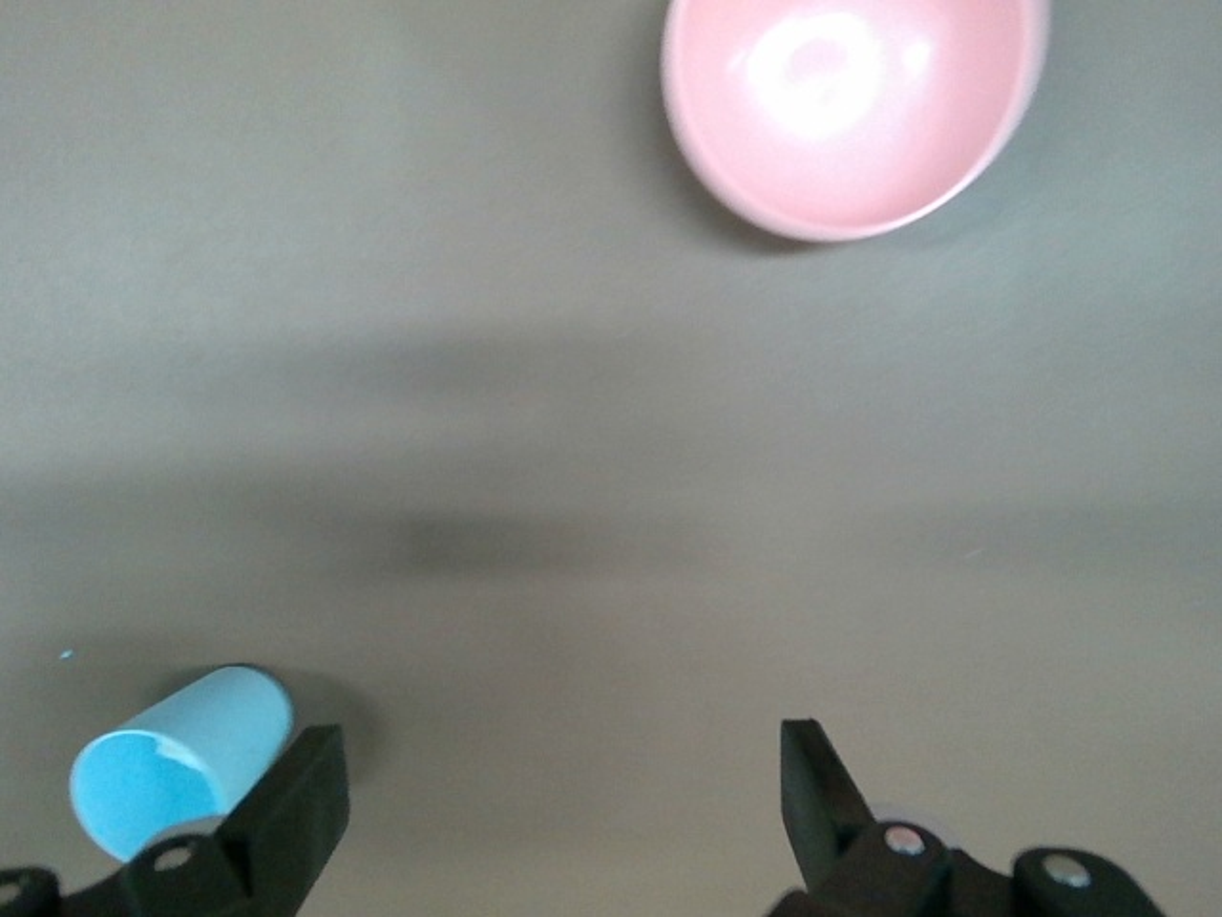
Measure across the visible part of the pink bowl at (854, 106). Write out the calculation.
Physical size ~ 12.7 cm
Edges: (669, 121), (1020, 121)
Apparent size = 1020 - 669 = 351 px
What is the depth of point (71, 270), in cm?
37.1
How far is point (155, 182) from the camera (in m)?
0.357
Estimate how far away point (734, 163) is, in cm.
31.2
